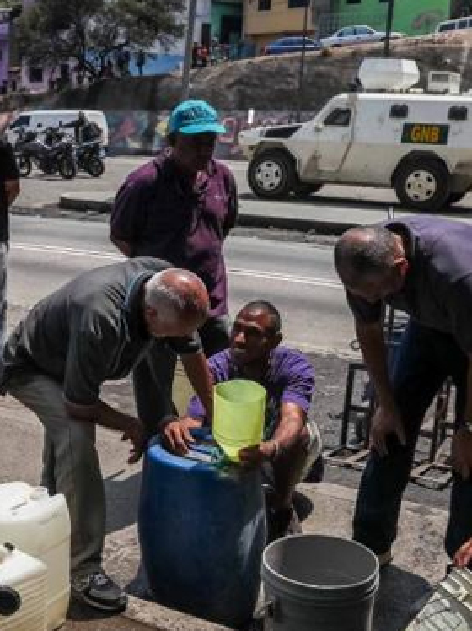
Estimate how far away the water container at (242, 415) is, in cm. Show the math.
Edge pixels: (240, 378), (236, 463)
Real size: about 29.3 cm
Apparent size = sqrt((240 - 236)^2 + (463 - 378)^2) = 85 px
Focal length: about 910 px
Distance from the camera = focal length * real size / apparent size = 910 * 29.3 / 85 = 313.7 cm
